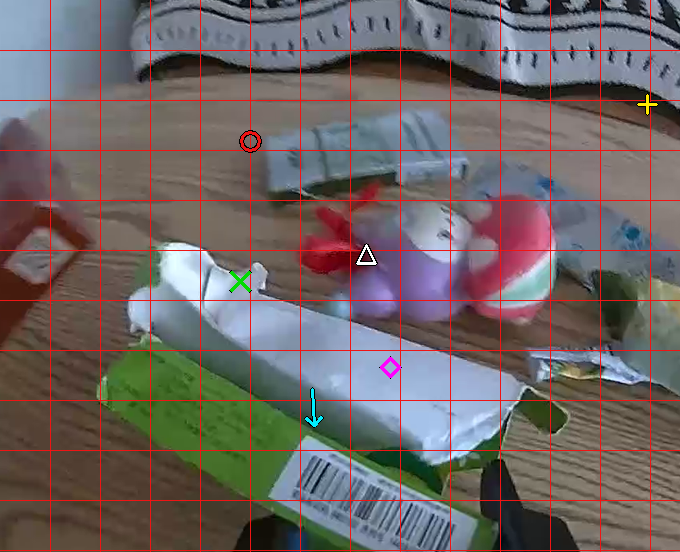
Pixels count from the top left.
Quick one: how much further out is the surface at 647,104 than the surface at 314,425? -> 21.5 inches.
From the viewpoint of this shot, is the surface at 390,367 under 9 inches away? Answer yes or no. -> Yes.
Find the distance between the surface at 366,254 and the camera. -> 6.3 inches.
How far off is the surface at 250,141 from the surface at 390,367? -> 9.0 inches.
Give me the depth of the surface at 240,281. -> 5.2 inches.
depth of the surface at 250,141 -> 11.8 inches.
